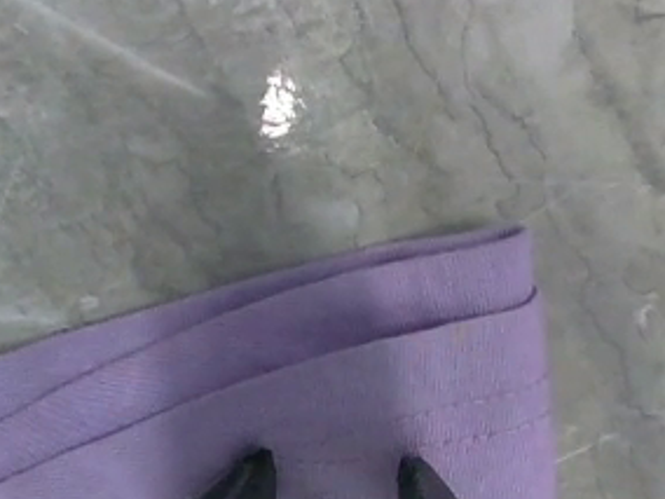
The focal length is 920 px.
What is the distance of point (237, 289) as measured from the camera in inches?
5.67

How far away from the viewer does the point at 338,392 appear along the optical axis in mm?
147

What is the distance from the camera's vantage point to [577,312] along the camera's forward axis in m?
0.155

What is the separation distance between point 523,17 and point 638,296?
5.1cm

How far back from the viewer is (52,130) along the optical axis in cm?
13.6

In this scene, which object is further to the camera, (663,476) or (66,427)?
(663,476)

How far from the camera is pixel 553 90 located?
0.148 m

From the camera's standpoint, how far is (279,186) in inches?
5.62

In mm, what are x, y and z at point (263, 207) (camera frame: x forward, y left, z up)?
(143, 10, 6)

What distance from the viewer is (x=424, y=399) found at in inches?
5.83

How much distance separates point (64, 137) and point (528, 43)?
7.1cm

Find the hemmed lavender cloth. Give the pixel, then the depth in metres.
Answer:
(90, 432), 0.144 metres

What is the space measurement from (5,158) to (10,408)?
1.50 inches

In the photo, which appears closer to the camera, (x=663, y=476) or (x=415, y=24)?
(x=415, y=24)

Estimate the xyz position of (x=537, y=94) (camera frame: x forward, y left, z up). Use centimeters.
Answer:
(14.7, -3.2, 2.4)

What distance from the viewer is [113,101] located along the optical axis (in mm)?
137
